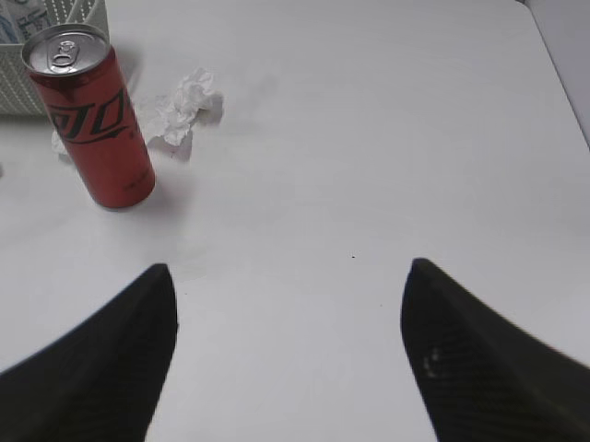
To line the hand up with the can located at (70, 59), how far left or right, and how far up or down, in cm? 13.2 left, then 3.8 up
left or right of the gripper, the basket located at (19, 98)? left
What advance is still needed to bring the fingertips level with the basket, in cm? Leave out the unit. 32.2
